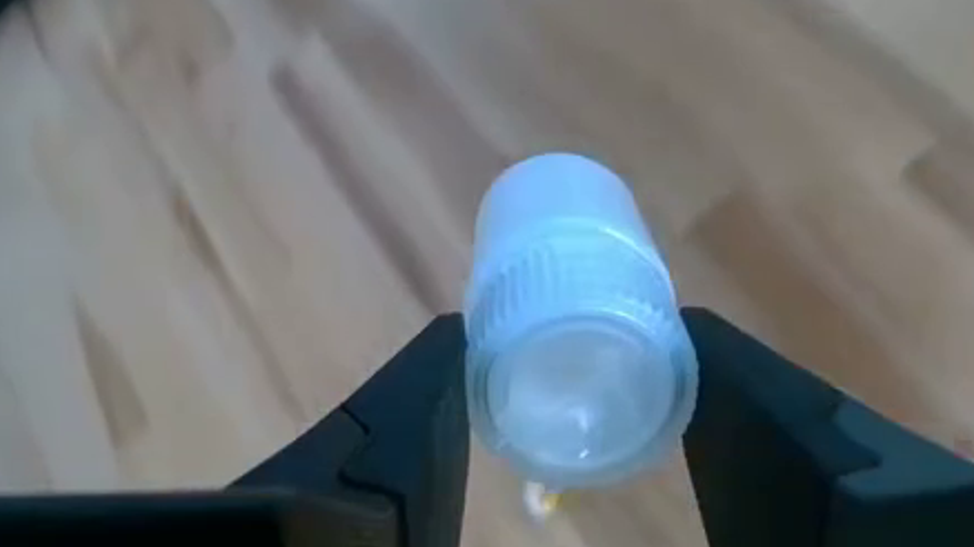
- Before the grasp: does the white cap near (583, 372) fit within a 50 millimeters grip aperture? Format: JSON
- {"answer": true}
- Tell me the distance between the camera and the white cap near (583, 372). (in millimetres) Format: JSON
- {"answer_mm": 88}
